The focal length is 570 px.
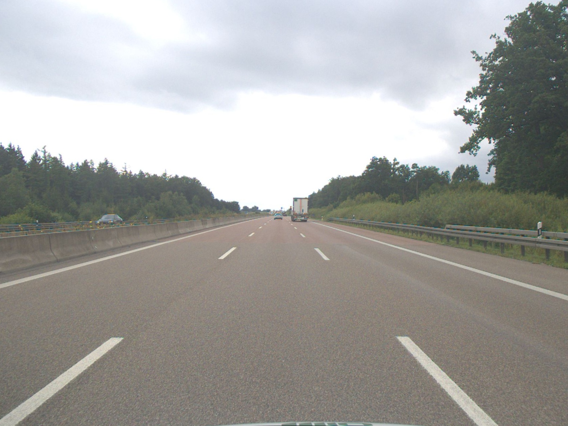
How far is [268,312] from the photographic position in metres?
8.88

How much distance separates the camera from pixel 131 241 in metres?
25.5

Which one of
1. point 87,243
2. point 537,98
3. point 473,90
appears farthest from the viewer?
point 473,90

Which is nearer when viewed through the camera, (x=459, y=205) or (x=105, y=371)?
(x=105, y=371)

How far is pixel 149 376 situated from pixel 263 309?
392cm

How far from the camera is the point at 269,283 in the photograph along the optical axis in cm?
1251

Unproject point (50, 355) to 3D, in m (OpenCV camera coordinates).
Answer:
(-2.45, 1.42, 6.06)

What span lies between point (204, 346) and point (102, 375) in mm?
1410

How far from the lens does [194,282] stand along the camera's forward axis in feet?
41.4

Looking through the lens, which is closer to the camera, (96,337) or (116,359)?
(116,359)

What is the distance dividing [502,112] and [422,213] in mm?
12152

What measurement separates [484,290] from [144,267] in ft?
29.9

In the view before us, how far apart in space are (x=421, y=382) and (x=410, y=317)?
329 centimetres

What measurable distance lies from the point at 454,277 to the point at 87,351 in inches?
389

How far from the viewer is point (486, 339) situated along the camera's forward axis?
7.07 metres

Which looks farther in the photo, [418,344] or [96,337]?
[96,337]

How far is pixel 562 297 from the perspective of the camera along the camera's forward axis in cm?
1065

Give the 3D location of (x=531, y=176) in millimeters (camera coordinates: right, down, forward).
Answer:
(29574, -4156, 67904)

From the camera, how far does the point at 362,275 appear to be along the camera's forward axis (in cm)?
1420

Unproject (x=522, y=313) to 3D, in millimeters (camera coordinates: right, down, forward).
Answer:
(3692, 1479, 8788)

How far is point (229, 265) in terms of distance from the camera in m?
16.7

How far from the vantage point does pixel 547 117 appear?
5383cm

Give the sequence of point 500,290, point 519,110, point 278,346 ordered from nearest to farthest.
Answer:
point 278,346
point 500,290
point 519,110
